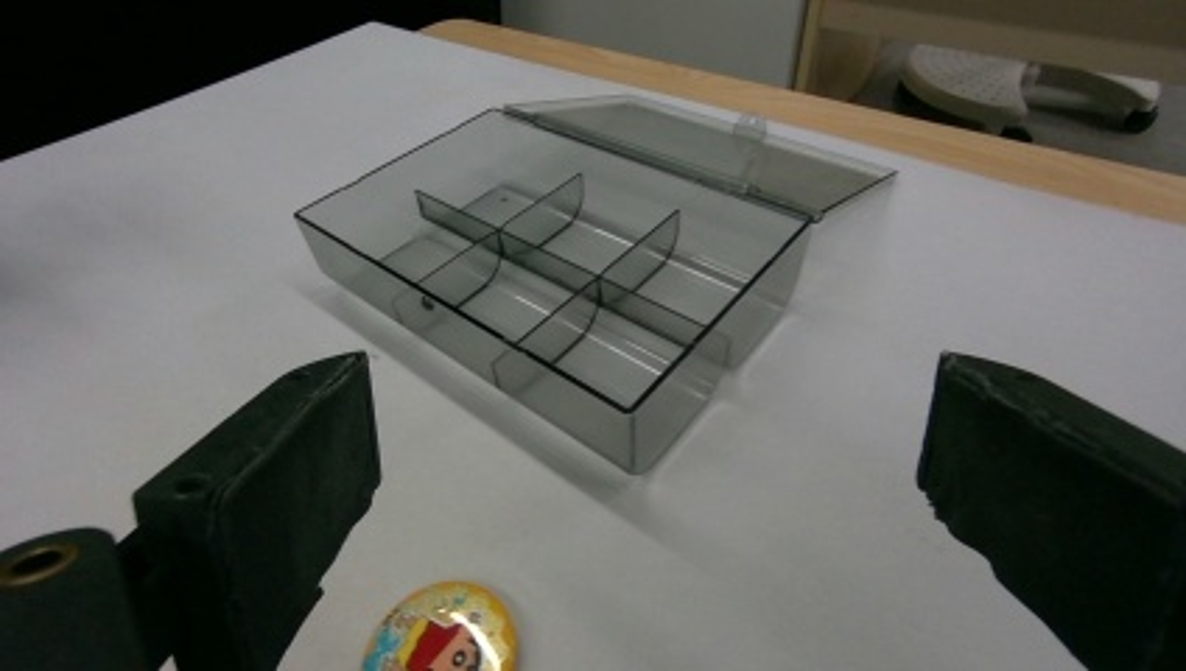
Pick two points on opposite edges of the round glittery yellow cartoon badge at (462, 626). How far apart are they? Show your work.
Physical size ≈ 3.9 cm
Edges: (379, 626), (513, 626)
Size in pixels = 513 − 379 = 134 px
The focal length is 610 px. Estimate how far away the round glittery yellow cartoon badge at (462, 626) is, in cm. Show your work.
Distance = focal length × physical size ÷ size in pixels = 610 × 3.9 ÷ 134 = 17.8 cm
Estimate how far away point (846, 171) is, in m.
0.342
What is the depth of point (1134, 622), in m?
0.059
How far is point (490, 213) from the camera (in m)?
0.331
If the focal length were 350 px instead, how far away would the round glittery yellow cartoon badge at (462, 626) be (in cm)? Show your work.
Distance = focal length × physical size ÷ size in pixels = 350 × 3.9 ÷ 134 = 10.2 cm
